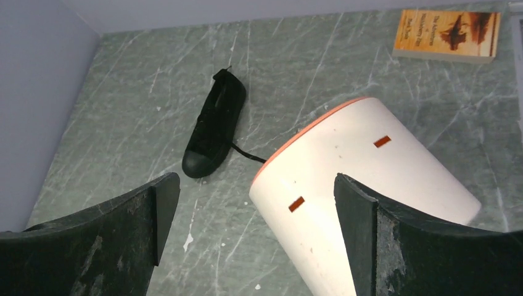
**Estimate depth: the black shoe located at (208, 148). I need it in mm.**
It's 582 millimetres away.

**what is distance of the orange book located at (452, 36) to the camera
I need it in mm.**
Looks like 529 millimetres.

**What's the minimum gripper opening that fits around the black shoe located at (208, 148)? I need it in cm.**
Close to 8.8 centimetres.

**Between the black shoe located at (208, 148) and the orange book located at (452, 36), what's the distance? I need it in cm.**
55.0 centimetres

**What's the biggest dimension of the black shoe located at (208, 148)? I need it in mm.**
245 millimetres, roughly.

